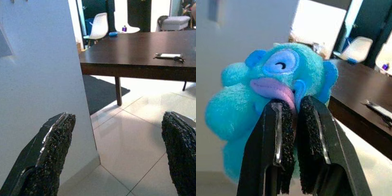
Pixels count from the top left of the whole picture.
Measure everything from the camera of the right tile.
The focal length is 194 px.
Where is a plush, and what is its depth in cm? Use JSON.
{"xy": [273, 86], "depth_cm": 10.4}
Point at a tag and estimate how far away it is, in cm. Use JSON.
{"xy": [214, 0], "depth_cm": 60.9}
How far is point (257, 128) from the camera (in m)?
0.081
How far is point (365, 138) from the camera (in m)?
0.570
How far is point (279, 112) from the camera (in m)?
0.086
